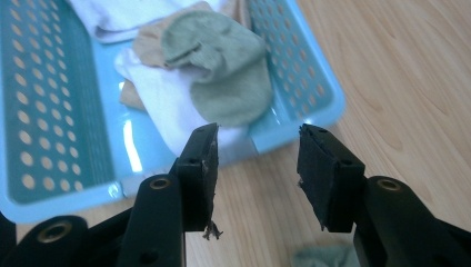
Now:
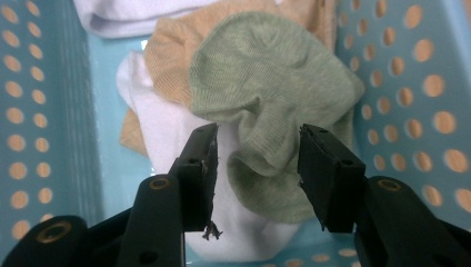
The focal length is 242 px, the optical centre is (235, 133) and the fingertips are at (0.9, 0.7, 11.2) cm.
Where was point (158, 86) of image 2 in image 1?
[142, 58]
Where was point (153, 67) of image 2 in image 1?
[139, 51]
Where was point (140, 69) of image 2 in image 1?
[130, 55]
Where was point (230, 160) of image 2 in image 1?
[192, 84]
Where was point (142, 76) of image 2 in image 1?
[132, 58]
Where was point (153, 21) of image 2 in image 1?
[136, 30]
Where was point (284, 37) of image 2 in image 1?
[216, 21]
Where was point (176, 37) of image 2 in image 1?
[152, 34]
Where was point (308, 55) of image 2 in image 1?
[230, 27]
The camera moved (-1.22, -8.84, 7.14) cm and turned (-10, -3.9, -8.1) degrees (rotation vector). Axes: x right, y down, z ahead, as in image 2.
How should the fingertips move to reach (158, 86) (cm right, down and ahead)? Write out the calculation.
In image 1: (142, 58)
Lens distortion: small
Corrected for the turn = (142, 58) rotated by (10, 3.9, 8.1) degrees = (169, -1)
Parallax in y = -1 - 86 = -87 px
Pixels from centre = -1 - 133 = -134 px
Depth = (focal length * move down - pixels from centre * move ahead) / parallax = (242 * (-8.84) - (-134) * 7.14) / (-87) = (-2139.28 - (-956.76)) / (-87) = -1182.52 / (-87) = 13.6 cm
Right of the camera = (x - centre x) * depth / focal length = (158 - 235) * 13.6 / 242 = -4.3 cm
Down from the camera = (y - centre y) * depth / focal length = (86 - 133) * 13.6 / 242 = -2.6 cm
Offset = (right, down, depth) - fingertips = (-4.3, -2.6, 13.6) - (0.9, 0.7, 11.2) = (-5.2, -3.3, 2.4) cm
If I closed now, would that point be between the fingertips? no
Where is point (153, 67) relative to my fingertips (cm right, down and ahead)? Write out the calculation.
In image 1: (139, 51)
Lens distortion: small
Corrected for the turn = (139, 51) rotated by (10, 3.9, 8.1) degrees = (167, -10)
Parallax in y = -10 - 67 = -77 px
Pixels from centre = -10 - 133 = -143 px
Depth = (focal length * move down - pixels from centre * move ahead) / parallax = (242 * (-8.84) - (-143) * 7.14) / (-77) = (-2139.28 - (-1021.02)) / (-77) = -1118.26 / (-77) = 14.5 cm
Right of the camera = (x - centre x) * depth / focal length = (153 - 235) * 14.5 / 242 = -4.9 cm
Down from the camera = (y - centre y) * depth / focal length = (67 - 133) * 14.5 / 242 = -4.0 cm
Offset = (right, down, depth) - fingertips = (-4.9, -4.0, 14.5) - (0.9, 0.7, 11.2) = (-5.8, -4.7, 3.3) cm
If I closed now, would that point be between the fingertips? no
